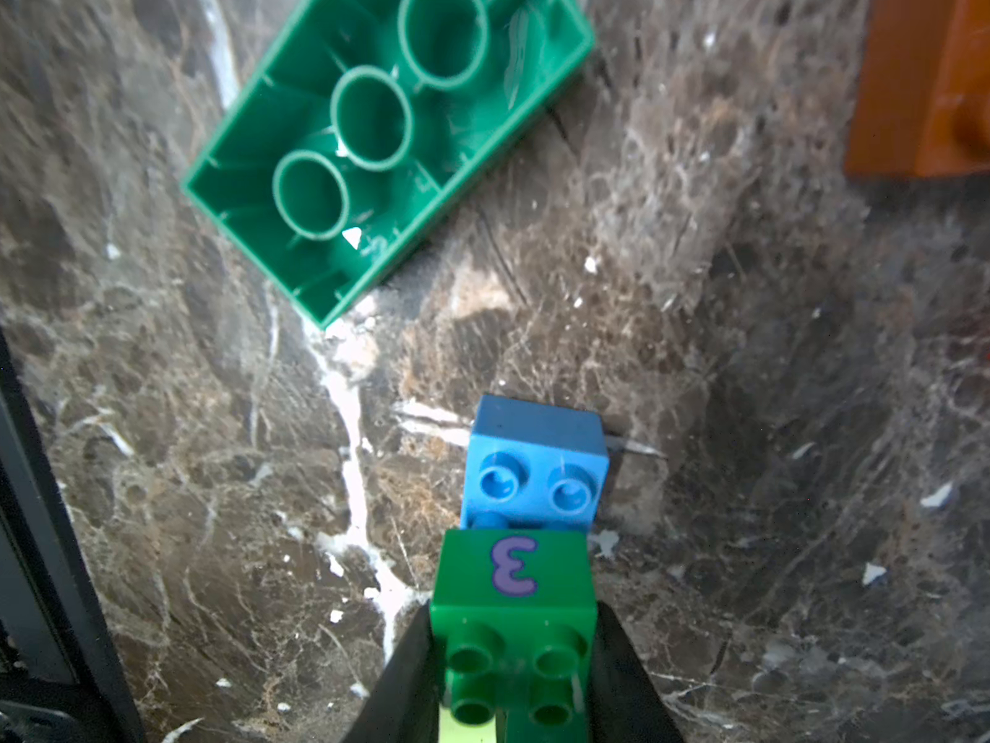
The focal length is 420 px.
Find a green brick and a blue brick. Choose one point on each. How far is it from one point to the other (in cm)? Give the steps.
Green brick: at (515, 579), depth ≈ 8.1 cm
Blue brick: at (534, 463), depth ≈ 9.2 cm
Offset in the image plane ≈ 2.0 cm
Depth offset = 9.2 - 8.1 = 1.1 cm
Total distance = √(offset in the image plane² + depth offset²) = √(2.0² + 1.1²) = 2.3 cm
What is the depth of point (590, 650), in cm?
7.9
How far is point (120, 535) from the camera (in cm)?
14.2
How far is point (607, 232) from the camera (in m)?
0.091
